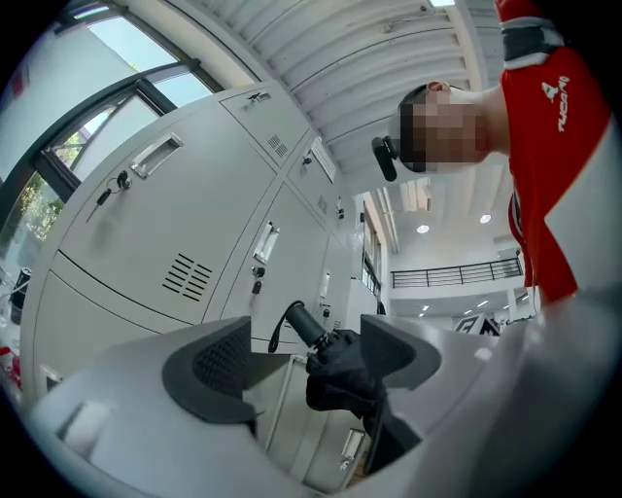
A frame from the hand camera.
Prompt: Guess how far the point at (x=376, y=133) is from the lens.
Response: 136.2 centimeters.

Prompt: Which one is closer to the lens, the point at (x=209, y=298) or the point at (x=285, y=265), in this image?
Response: The point at (x=209, y=298).

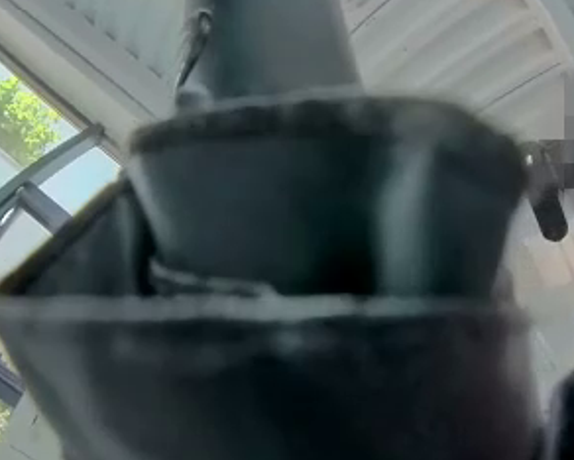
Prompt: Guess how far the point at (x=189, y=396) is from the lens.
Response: 6.7 centimeters.

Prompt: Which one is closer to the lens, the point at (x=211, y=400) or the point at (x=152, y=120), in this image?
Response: The point at (x=211, y=400).

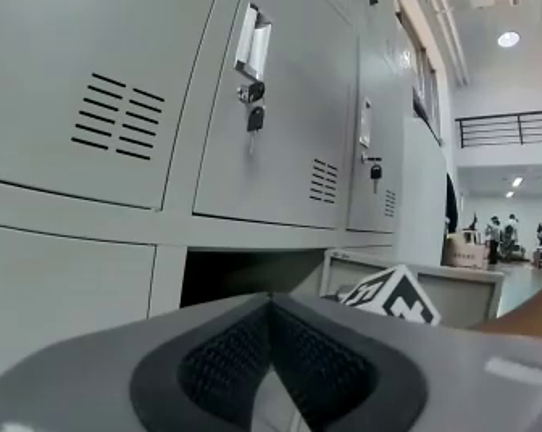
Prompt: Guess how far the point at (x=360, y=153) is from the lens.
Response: 43.9 centimeters.

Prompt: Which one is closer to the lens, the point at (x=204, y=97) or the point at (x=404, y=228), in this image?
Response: The point at (x=204, y=97).

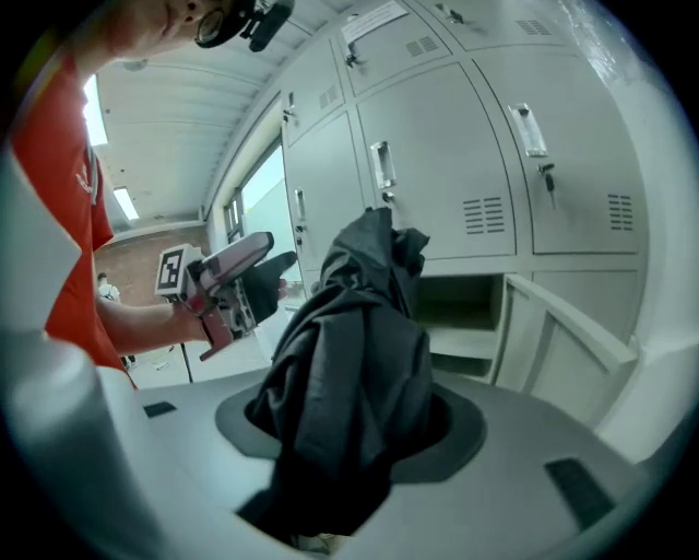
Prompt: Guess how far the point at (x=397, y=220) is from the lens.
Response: 32.5 centimeters.

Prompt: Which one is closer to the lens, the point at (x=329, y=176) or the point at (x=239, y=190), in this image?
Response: The point at (x=329, y=176).

